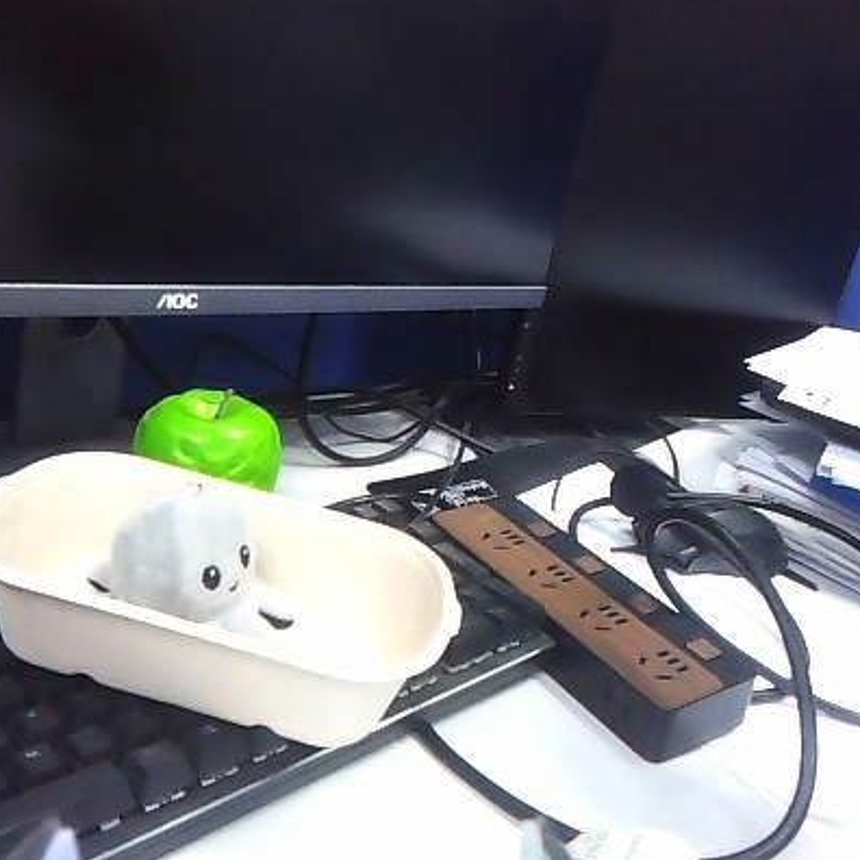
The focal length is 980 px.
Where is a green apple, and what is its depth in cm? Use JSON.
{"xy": [205, 428], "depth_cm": 51.8}
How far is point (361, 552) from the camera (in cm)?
43.7
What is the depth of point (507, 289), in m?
0.70
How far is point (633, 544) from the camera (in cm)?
68.1
